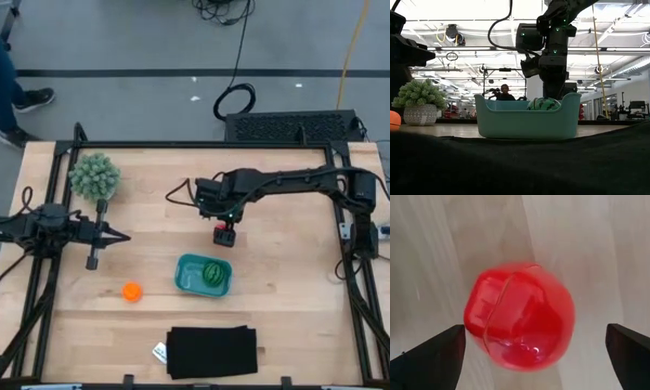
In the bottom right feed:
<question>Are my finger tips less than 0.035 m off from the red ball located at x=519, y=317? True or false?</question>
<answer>true</answer>
